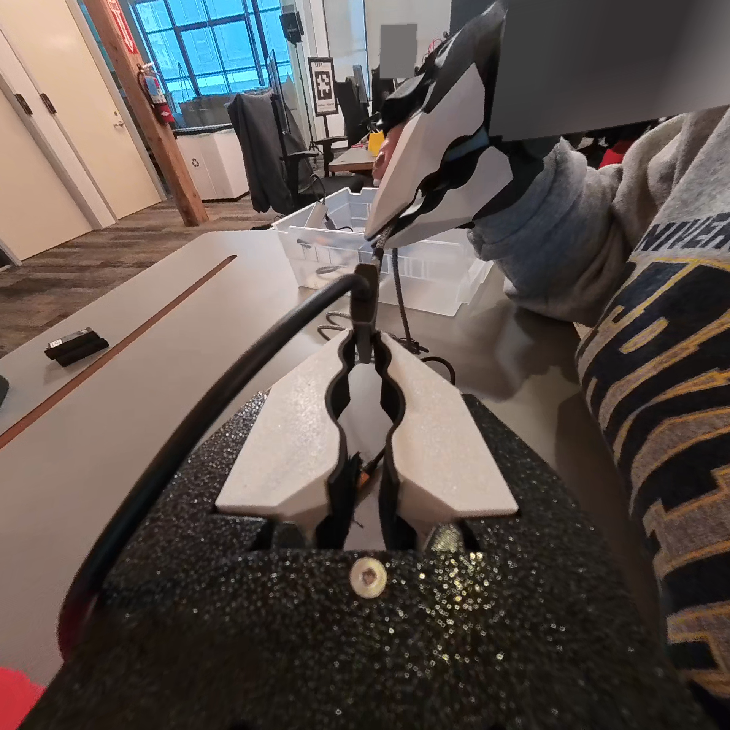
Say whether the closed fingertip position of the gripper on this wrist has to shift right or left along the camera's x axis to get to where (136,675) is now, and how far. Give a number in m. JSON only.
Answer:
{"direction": "left", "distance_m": 0.030}

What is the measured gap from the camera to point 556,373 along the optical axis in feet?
1.04

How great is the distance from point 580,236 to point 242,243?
0.65 m

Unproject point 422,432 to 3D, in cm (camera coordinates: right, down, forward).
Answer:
(1.5, 1.8, 8.2)

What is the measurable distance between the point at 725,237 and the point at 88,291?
10.421 ft

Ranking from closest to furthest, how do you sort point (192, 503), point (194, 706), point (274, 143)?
point (194, 706), point (192, 503), point (274, 143)

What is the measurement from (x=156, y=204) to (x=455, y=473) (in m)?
5.66

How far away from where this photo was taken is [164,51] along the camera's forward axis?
4.04 m

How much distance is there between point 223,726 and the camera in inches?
1.44

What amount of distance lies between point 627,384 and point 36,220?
15.532 ft

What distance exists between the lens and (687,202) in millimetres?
201

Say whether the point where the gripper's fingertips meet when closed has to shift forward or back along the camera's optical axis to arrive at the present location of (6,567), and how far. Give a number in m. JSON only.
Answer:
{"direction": "forward", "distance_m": 0.071}

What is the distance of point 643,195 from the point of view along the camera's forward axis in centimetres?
26.6

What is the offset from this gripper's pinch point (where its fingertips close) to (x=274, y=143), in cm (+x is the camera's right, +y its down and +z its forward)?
(-55.8, -135.3, 174.0)

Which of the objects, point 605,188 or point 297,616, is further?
point 605,188

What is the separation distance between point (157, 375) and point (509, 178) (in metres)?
0.41

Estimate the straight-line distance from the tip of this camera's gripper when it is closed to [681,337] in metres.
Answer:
0.17

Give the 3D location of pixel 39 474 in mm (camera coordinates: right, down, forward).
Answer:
(-298, 100, 281)

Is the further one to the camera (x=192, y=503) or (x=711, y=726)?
(x=192, y=503)

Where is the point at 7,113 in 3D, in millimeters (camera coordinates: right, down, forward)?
(-3290, -2317, 2821)

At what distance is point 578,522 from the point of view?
62 mm

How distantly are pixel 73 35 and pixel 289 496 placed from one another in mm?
5667

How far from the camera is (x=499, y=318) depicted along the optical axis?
15.56 inches

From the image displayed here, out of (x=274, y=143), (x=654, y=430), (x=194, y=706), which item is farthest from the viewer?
(x=274, y=143)

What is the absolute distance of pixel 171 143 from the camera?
2924mm

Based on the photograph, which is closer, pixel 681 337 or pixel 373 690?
pixel 373 690

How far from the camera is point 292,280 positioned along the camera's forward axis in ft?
1.75
